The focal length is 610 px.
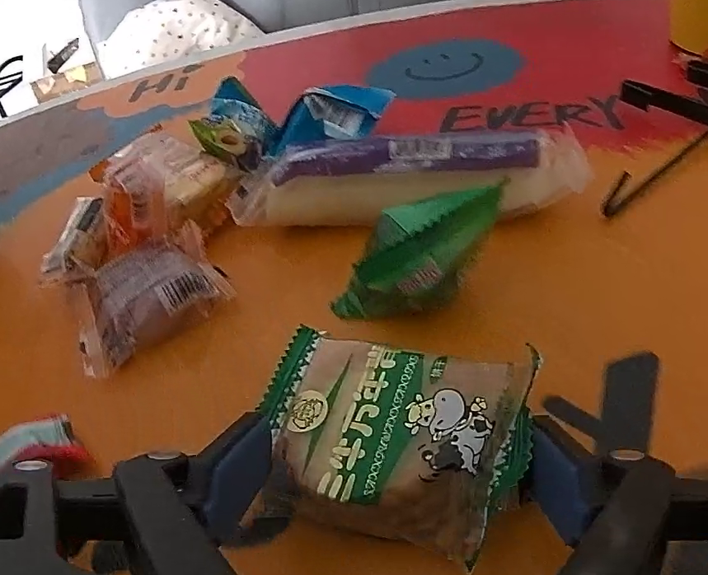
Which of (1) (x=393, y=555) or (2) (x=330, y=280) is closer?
(1) (x=393, y=555)

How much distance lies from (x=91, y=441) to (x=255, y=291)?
0.09 meters

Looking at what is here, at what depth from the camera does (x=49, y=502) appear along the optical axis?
7.9 centimetres

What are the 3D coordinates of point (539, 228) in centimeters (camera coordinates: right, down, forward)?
(7.2, -2.3, 23.0)

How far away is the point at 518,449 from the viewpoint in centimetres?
12.3

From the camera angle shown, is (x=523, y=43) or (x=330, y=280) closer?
(x=330, y=280)

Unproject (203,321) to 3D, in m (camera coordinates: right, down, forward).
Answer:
(-0.058, 0.013, 0.233)

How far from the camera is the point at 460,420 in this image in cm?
12.8

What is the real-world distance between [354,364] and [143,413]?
0.10m

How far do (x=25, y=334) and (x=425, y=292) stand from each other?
0.19 metres

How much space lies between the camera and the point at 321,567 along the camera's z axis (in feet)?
0.49

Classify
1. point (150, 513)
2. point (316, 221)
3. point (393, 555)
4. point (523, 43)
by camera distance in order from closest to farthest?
point (150, 513)
point (393, 555)
point (316, 221)
point (523, 43)

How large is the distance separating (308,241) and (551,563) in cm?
16.2

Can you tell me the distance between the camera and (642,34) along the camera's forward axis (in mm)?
353

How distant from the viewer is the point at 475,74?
0.34 meters

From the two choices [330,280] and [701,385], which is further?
[330,280]

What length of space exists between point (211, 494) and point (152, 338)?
133 millimetres

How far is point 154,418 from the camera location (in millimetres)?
201

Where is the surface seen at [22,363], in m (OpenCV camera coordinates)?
(-0.144, 0.033, 0.238)

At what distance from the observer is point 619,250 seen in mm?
212

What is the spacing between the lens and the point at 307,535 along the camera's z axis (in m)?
0.16

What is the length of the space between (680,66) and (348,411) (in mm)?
301

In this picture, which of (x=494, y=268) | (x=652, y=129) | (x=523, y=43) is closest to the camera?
(x=494, y=268)
